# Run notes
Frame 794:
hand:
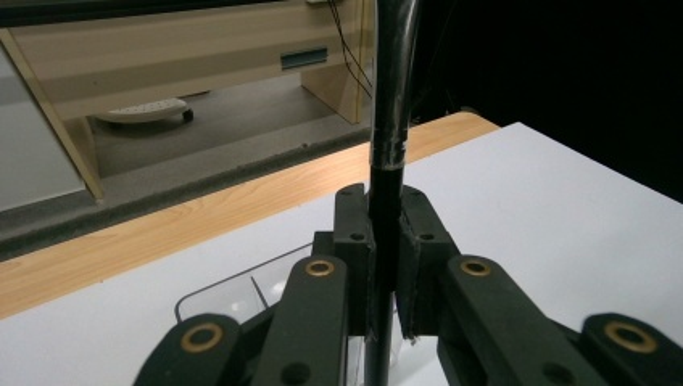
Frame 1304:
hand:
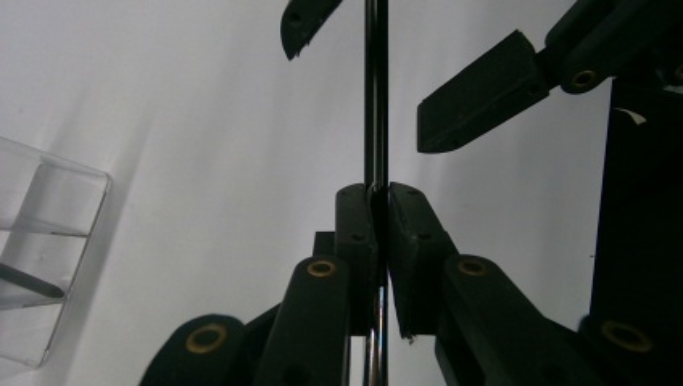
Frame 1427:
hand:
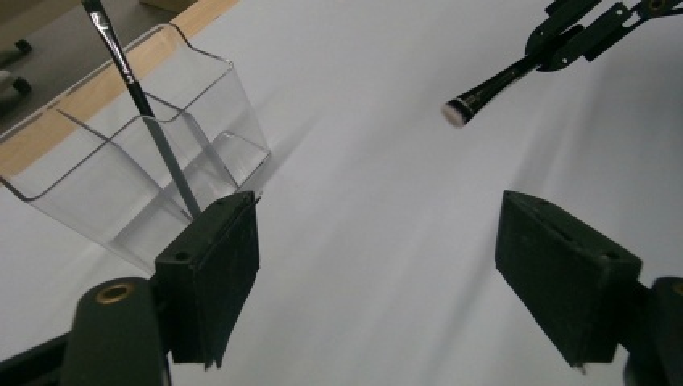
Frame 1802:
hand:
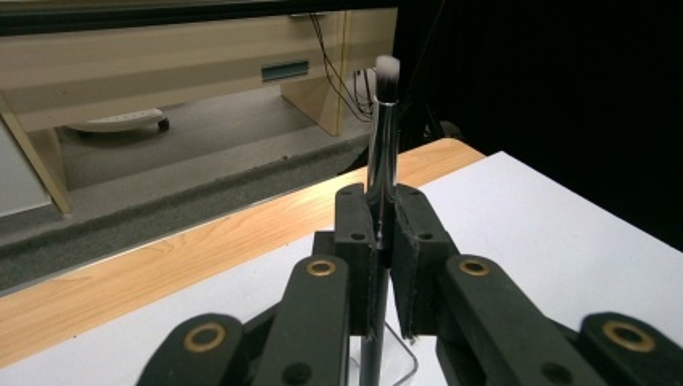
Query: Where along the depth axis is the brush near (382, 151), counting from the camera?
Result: 3.5 inches
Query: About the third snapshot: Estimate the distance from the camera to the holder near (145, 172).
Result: 7.6 inches
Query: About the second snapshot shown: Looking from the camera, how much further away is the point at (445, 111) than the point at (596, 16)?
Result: 1.1 inches
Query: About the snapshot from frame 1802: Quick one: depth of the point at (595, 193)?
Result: 43.6 inches
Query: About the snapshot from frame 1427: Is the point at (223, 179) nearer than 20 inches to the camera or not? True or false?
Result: true
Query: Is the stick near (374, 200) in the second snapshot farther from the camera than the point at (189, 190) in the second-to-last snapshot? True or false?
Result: false
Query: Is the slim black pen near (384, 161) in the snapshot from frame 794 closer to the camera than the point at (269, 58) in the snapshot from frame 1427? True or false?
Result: true
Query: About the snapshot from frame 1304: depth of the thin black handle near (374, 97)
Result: 3.6 inches
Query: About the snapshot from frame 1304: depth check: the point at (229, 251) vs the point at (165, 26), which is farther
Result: the point at (165, 26)
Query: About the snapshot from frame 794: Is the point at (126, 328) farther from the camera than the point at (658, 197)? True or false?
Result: false
